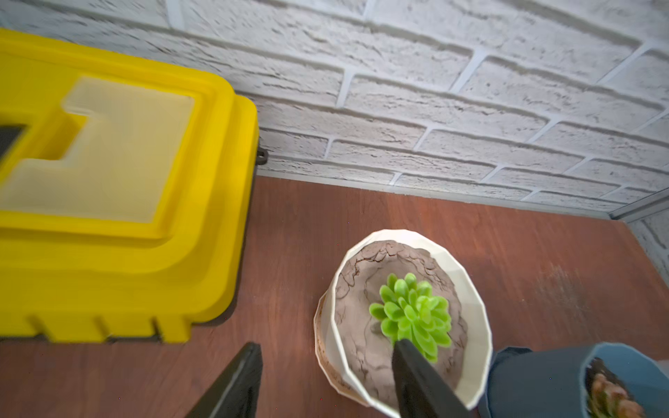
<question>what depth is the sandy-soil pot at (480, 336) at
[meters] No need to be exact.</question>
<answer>Roughly 0.21 meters.</answer>
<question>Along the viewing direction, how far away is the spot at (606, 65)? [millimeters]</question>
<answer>Roughly 270 millimeters.</answer>
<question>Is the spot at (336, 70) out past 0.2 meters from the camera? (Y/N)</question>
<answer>Y.</answer>
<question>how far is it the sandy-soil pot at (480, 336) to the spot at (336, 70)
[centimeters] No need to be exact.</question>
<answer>Roughly 29 centimeters.</answer>
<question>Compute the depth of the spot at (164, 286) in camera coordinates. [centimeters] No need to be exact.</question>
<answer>Roughly 13 centimeters.</answer>
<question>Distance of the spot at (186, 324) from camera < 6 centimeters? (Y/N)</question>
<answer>N.</answer>
